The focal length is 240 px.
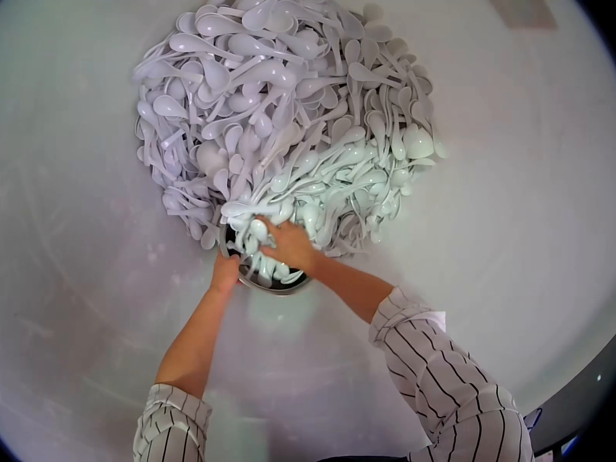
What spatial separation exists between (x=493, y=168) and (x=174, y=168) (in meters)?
0.69

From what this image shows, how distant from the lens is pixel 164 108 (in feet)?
1.01

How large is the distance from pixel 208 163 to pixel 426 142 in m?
0.47

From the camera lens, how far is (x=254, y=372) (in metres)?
0.44

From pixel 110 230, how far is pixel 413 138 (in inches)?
25.35

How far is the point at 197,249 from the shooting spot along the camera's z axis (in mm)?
543

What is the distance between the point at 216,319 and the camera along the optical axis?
1.205 feet

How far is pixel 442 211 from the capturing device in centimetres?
47.1

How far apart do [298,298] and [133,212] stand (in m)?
0.45

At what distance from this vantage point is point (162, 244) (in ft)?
1.46

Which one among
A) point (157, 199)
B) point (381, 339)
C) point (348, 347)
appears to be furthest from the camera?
point (348, 347)

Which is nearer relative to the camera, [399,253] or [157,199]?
[157,199]

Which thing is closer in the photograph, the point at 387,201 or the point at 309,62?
the point at 309,62

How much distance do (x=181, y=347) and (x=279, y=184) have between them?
0.37m

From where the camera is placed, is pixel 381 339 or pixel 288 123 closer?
pixel 381 339

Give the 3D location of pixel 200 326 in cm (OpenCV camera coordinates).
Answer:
(-16.5, 15.3, 32.5)

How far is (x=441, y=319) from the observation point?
0.27 metres

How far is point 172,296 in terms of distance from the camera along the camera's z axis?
1.402ft

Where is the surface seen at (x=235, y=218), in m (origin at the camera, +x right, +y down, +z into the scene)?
(-0.148, -0.025, 0.472)

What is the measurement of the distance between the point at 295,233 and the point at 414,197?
12.70 inches

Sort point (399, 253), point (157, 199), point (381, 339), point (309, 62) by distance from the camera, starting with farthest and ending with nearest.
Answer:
point (399, 253) → point (157, 199) → point (309, 62) → point (381, 339)

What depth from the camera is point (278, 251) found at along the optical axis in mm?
480

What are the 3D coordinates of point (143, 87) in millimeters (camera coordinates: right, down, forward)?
(-283, -249, 283)
